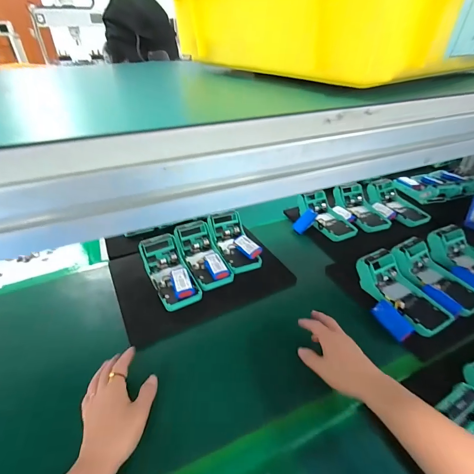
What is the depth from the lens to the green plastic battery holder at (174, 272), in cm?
59.6
